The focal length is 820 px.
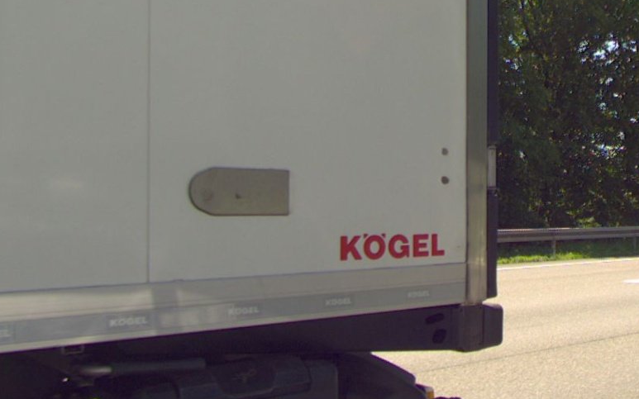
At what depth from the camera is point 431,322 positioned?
973 centimetres

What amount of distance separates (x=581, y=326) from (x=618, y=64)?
2552cm

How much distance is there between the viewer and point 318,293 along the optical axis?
12785 millimetres

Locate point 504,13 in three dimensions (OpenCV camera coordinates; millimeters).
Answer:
(667, -639, 2886)

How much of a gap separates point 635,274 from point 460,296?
16.4 ft

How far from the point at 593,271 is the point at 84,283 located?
51.2 ft

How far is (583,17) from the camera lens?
306 cm

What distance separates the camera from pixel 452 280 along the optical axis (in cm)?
1471

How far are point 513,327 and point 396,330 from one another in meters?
1.37

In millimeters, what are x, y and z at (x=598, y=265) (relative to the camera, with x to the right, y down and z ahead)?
(6246, 1425, 17715)

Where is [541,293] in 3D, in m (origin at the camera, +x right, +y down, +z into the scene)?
(3.46, 1.41, 12.42)

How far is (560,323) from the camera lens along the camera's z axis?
31.5 ft

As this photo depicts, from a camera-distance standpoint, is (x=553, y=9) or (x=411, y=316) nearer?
(x=553, y=9)

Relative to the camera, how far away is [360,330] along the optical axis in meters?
9.29

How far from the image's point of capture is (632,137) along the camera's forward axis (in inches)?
1285

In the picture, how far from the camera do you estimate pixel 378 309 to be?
11.0m

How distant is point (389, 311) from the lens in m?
10.7

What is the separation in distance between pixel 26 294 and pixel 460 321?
8379 millimetres

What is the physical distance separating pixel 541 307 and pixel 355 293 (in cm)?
308
